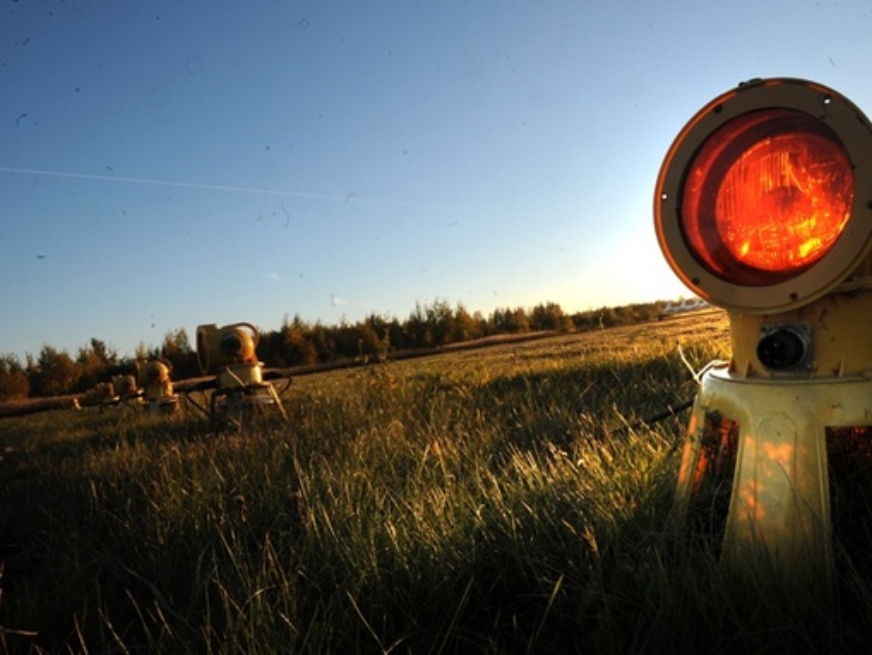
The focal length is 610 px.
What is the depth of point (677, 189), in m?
0.697
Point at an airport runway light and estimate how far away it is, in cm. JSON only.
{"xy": [819, 352], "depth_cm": 66.0}
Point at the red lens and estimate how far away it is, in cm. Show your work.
Position in the image: (766, 196)
Opposite edges: (706, 266), (826, 126)
Span in the image = sqrt((826 - 706)^2 + (266 - 126)^2) = 184 px
True span: about 20.0 cm
Distance from the camera = focal length * true span / span in the image = 610 * 20.0 / 184 = 66.3 cm
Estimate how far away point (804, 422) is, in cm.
63.8
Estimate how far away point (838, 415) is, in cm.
63.0
